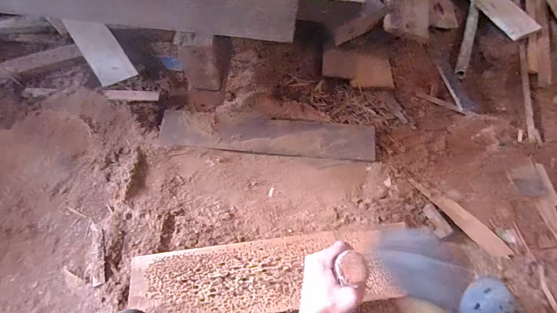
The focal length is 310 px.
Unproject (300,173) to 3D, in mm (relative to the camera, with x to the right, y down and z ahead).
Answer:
(49, 37, 683)

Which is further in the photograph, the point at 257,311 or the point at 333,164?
the point at 333,164

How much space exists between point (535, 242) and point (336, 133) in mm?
482

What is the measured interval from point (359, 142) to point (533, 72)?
57.1 cm

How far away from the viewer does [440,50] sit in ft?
2.758

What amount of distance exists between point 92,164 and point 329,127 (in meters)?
0.533

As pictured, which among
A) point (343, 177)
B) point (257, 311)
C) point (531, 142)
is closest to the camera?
point (257, 311)

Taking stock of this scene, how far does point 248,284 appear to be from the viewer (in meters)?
0.528

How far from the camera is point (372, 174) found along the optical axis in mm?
684

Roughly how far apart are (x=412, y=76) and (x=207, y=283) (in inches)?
28.20

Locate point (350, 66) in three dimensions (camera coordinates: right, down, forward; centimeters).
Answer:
(18.9, -23.7, 81.1)

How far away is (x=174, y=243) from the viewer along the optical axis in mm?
604

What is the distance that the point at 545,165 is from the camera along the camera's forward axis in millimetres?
734

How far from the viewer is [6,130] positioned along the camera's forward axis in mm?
680

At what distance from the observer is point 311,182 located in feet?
2.224

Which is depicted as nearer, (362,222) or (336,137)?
(362,222)

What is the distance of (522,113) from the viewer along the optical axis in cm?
80.3

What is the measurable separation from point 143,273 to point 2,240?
0.322 m

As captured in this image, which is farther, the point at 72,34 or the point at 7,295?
the point at 72,34

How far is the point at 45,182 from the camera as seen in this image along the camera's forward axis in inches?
25.49

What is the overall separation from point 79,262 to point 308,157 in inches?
19.78

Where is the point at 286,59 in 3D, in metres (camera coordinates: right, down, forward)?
(0.020, -0.247, 0.787)

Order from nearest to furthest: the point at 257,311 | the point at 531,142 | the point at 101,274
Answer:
1. the point at 257,311
2. the point at 101,274
3. the point at 531,142
